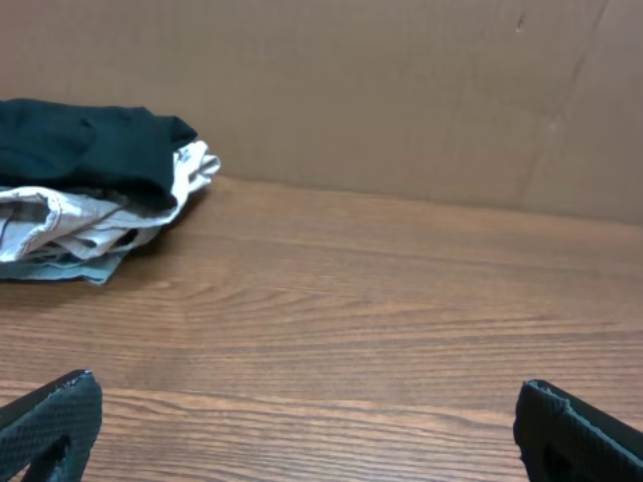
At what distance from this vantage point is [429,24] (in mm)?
524

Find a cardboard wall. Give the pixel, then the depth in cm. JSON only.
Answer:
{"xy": [419, 93], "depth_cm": 56.7}

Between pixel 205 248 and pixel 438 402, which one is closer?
pixel 438 402

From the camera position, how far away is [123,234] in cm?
37.5

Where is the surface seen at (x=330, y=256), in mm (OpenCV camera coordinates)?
(9, 17, 470)

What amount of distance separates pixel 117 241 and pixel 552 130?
0.572 metres

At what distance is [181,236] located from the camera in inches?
18.08

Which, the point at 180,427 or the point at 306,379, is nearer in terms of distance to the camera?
the point at 180,427

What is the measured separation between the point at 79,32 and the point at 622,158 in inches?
29.48

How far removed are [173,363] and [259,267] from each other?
0.471 feet

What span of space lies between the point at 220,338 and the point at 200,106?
1.126 ft

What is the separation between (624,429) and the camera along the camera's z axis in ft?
0.232

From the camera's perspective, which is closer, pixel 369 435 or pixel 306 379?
pixel 369 435

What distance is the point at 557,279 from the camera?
19.92 inches

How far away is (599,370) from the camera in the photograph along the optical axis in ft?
1.237

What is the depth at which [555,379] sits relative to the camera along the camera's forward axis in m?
0.359

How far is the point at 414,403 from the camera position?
315 mm

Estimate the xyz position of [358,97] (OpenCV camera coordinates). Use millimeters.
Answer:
(48, -187, 566)
